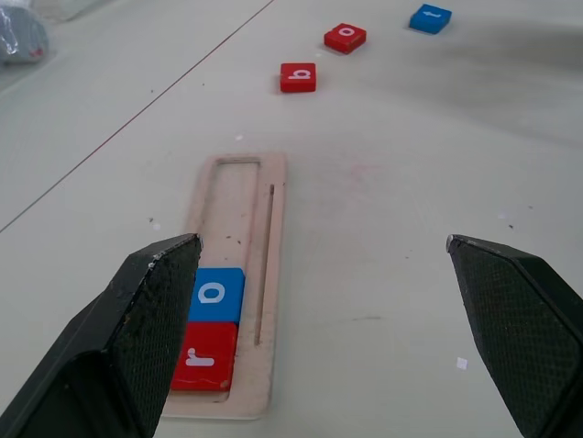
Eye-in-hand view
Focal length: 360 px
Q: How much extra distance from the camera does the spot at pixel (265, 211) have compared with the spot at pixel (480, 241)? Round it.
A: 12 cm
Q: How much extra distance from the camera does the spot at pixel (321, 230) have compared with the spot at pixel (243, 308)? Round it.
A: 3 cm
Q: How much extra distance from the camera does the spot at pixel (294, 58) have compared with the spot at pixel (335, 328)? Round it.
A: 15 cm
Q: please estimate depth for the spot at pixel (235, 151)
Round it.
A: 25 cm
